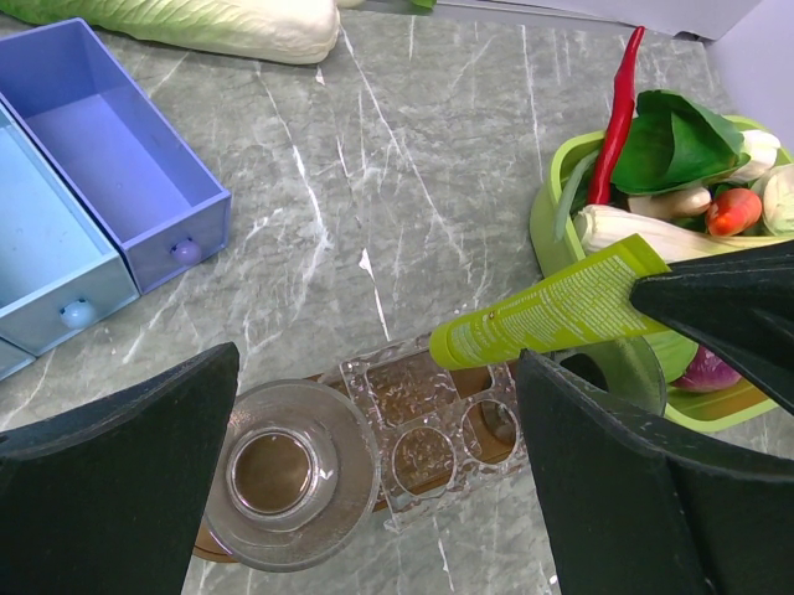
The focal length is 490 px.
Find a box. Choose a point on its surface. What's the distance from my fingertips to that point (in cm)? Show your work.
Where the fingertips would meet: at (376, 358), depth ≈ 14.9 cm
Box: at (161, 207), depth ≈ 37.1 cm
Ahead = object depth − fingertip depth = 37.1 − 14.9 = 22.2 cm
Right of the fingertips ≈ -17.4 cm
Down from the fingertips ≈ -8.9 cm
Distance = √(ahead² + right² + down²) = √(22.2² + (-17.4)² + (-8.9)²) = 29.6 cm
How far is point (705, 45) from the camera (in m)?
0.74
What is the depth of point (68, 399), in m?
0.32
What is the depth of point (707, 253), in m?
0.41
